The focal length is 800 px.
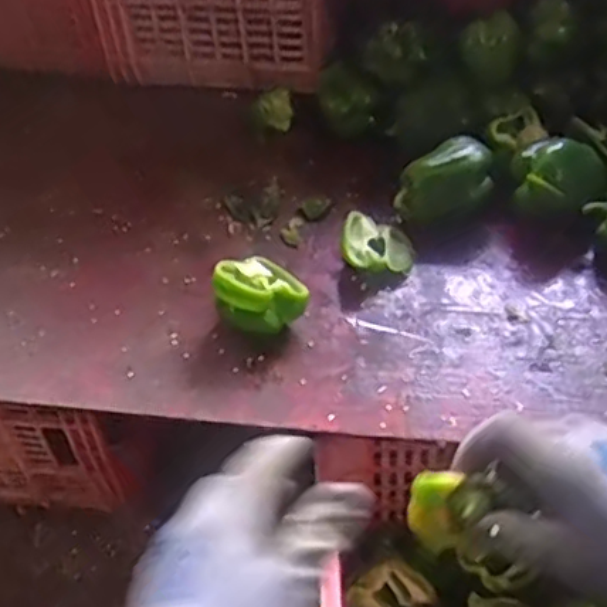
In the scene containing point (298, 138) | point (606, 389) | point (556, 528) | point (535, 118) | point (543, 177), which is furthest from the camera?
point (298, 138)

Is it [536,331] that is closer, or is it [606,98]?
[536,331]

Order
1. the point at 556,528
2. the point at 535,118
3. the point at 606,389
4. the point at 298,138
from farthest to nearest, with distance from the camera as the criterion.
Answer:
the point at 298,138
the point at 535,118
the point at 606,389
the point at 556,528

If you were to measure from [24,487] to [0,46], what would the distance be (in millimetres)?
587

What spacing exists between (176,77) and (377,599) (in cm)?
67.8

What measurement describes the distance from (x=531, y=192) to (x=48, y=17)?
0.654 meters

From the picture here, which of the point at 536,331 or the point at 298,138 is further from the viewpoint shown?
the point at 298,138

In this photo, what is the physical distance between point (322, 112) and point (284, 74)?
0.087 m

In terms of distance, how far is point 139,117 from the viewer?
3.323 feet

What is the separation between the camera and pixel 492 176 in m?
0.827

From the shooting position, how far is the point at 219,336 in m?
0.757

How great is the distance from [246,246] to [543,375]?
1.075ft

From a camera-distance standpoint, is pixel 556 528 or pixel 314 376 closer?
pixel 556 528

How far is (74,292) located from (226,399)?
219 millimetres

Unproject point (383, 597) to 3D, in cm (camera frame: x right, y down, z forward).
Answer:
(8.2, 30.5, 84.1)

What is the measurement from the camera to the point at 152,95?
1035 mm

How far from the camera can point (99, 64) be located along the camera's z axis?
1.041 m

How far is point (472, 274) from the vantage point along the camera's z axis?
811 millimetres

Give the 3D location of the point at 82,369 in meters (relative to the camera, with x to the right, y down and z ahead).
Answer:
(-0.206, 0.061, 0.736)

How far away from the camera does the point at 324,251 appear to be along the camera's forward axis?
0.848 meters

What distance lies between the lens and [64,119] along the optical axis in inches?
39.69

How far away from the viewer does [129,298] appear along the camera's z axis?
0.804m

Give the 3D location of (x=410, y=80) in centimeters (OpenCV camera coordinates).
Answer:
(12.1, -25.5, 90.9)
